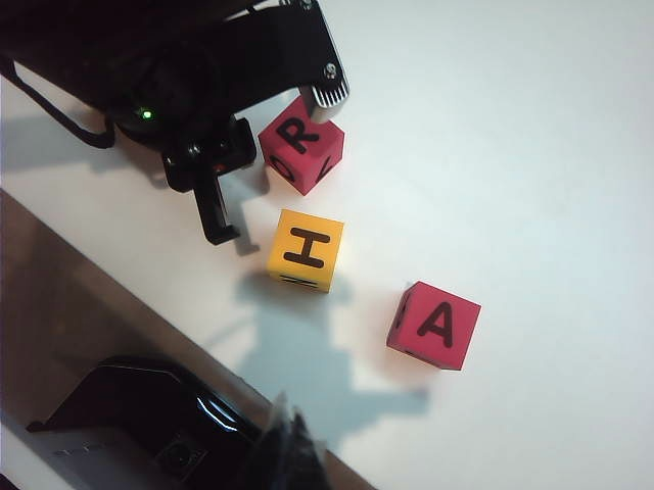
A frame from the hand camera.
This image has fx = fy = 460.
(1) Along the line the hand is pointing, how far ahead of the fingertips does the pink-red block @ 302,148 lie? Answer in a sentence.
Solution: The remaining forward travel before the fingers are even with the pink-red block @ 302,148 is 29.6 centimetres.
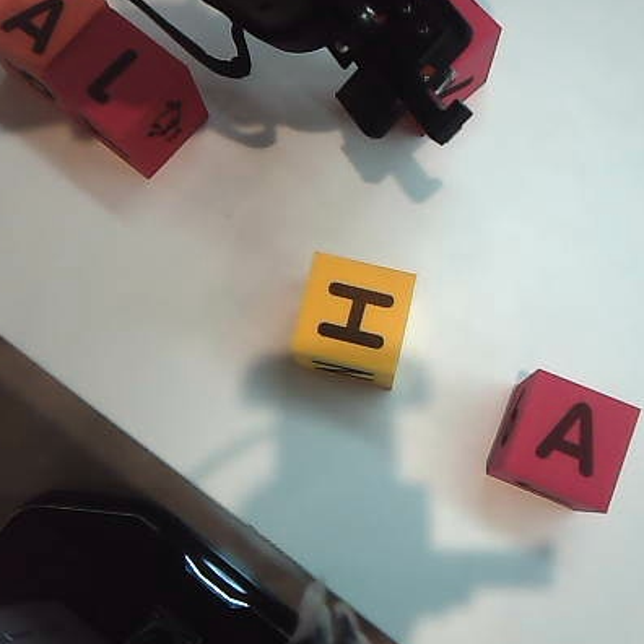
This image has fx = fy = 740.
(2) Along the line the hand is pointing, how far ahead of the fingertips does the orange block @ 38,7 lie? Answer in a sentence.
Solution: The remaining forward travel before the fingers are even with the orange block @ 38,7 is 34.4 centimetres.
